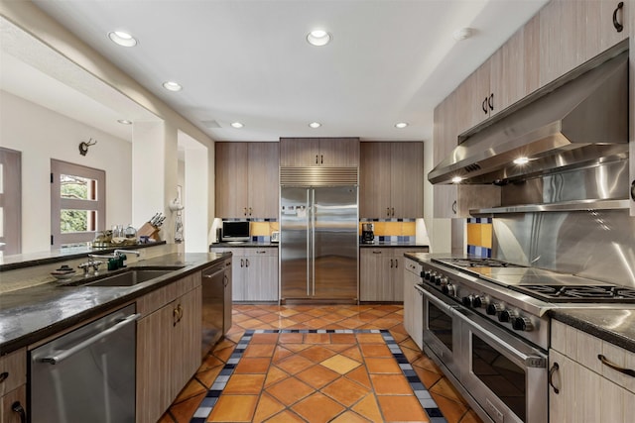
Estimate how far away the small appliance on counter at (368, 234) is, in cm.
463.3
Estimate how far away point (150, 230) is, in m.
2.896
